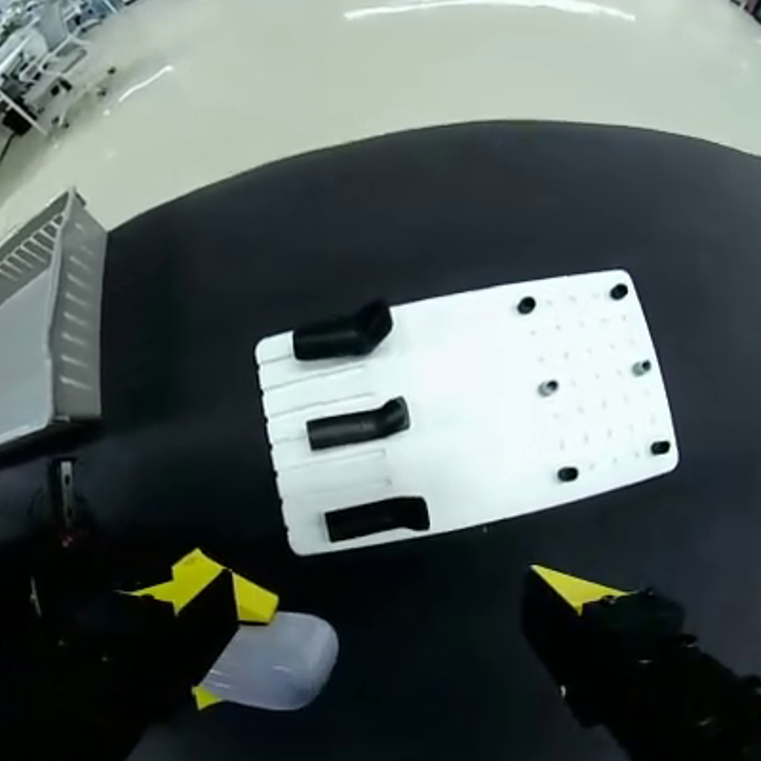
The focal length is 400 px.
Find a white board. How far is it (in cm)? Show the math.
Position in the image: (476, 366)
Endpoints: (441, 296), (489, 522)
Size in pixels = √((489 − 441)² + (522 − 296)²) = 231 px
Actual size ≈ 16.1 cm
Depth = focal length × actual size / size in pixels = 400 × 16.1 / 231 = 27.9 cm
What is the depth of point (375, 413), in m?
0.25
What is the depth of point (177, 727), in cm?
27.1
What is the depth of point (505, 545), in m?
0.26
